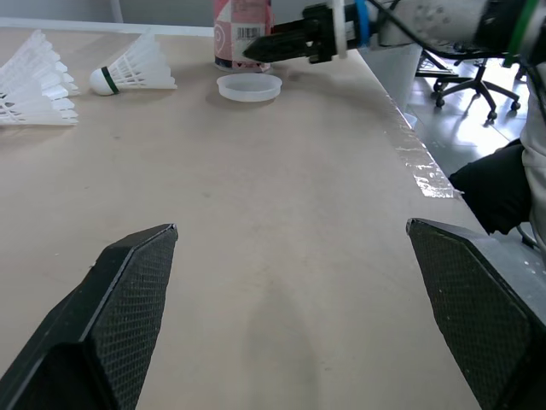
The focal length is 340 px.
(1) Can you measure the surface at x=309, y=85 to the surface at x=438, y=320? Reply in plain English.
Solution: A straight line from the surface at x=309, y=85 to the surface at x=438, y=320 would be 13.9 inches long.
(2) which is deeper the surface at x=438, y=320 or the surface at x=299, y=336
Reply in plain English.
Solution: Comparing how far the surface at x=438, y=320 and the surface at x=299, y=336 are from the camera, the farther is the surface at x=299, y=336.
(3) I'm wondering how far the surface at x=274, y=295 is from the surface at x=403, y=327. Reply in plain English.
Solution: The Euclidean distance from the surface at x=403, y=327 to the surface at x=274, y=295 measures 2.3 inches.
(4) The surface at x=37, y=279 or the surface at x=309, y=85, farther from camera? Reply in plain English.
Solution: Between the surface at x=37, y=279 and the surface at x=309, y=85, the more distant from the lens is the surface at x=309, y=85.
